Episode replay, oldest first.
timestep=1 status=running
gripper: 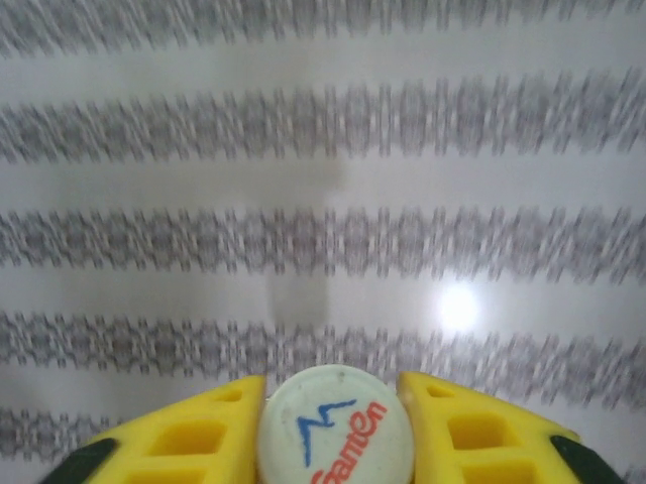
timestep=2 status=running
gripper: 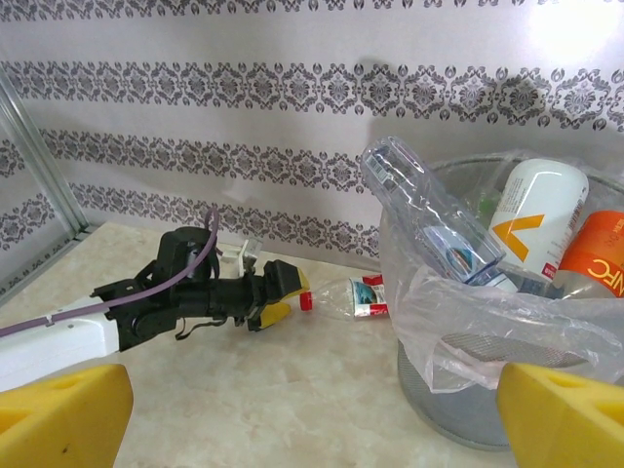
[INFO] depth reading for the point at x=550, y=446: 8 cm
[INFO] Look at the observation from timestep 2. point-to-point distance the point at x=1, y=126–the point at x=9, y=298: 35 cm
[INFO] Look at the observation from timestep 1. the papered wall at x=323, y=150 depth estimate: 45 cm
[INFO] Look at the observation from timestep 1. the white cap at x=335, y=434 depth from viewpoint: 7 cm
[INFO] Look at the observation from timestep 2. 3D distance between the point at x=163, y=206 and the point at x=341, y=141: 45 cm
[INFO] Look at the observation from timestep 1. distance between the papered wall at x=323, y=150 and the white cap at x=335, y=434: 40 cm
